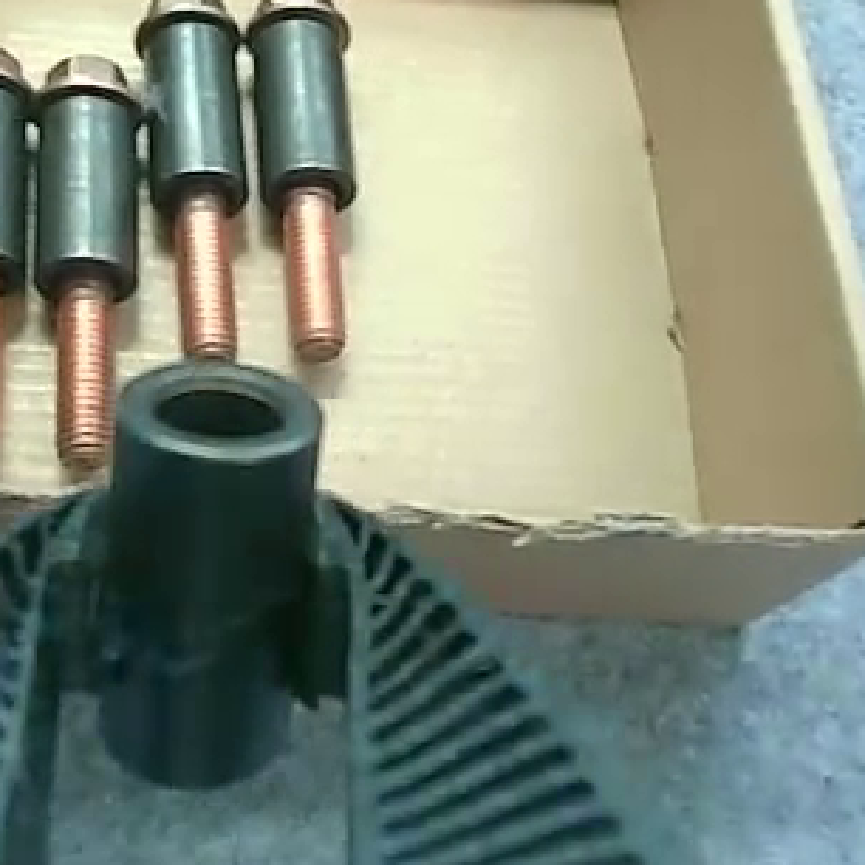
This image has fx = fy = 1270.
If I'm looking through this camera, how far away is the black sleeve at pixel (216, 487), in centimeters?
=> Around 10.3cm
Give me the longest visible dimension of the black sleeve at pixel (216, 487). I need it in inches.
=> Around 1.5in
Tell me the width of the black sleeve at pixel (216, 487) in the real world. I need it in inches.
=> Around 0.8in
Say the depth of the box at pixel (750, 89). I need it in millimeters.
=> Around 215mm
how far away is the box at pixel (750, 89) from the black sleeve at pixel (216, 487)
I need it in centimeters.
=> Around 14.9cm
